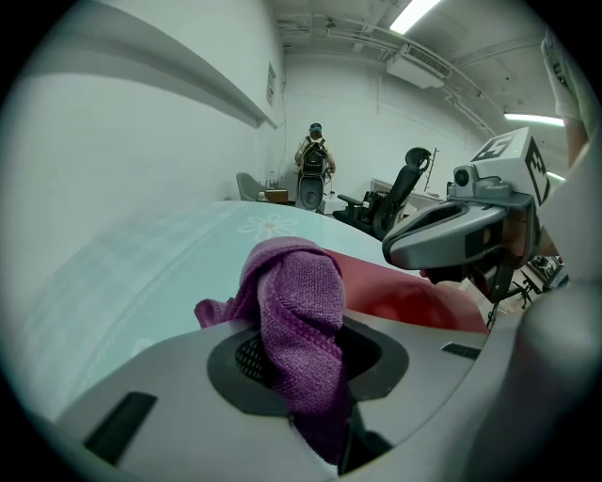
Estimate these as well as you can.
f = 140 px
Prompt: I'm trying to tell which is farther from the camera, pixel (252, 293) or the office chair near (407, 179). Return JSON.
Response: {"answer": "office chair near (407, 179)"}

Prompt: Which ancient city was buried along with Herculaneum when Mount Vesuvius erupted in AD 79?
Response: Pompeii

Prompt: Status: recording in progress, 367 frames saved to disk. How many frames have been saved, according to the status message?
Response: 367 frames

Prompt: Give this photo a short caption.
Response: Gripper holding a cloth over a table

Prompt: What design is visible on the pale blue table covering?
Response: A flower

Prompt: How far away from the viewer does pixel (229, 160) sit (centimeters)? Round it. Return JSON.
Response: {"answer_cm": 108}

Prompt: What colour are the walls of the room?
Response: The walls are white.

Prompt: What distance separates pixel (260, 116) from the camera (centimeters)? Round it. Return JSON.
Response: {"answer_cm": 139}

